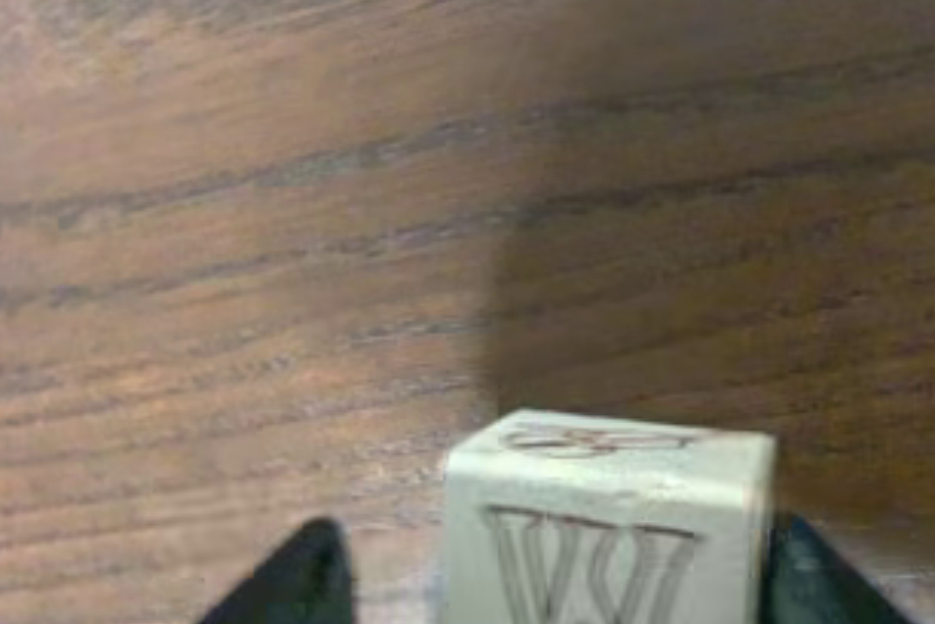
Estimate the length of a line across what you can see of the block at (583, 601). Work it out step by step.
Actual size ≈ 3.0 cm
Edge pixels: (440, 587), (753, 619)
Apparent size = sqrt((753 - 440)^2 + (619 - 587)^2) = 315 px
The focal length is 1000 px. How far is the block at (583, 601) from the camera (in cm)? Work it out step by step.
Distance from the camera = focal length * actual size / apparent size = 1000 * 3.0 / 315 = 9.5 cm
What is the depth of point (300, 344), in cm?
13.4
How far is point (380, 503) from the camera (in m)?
0.131
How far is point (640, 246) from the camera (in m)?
0.122
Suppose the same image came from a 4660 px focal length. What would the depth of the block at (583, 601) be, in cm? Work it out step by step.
Distance from the camera = focal length * actual size / apparent size = 4660 * 3.0 / 315 = 44.4 cm
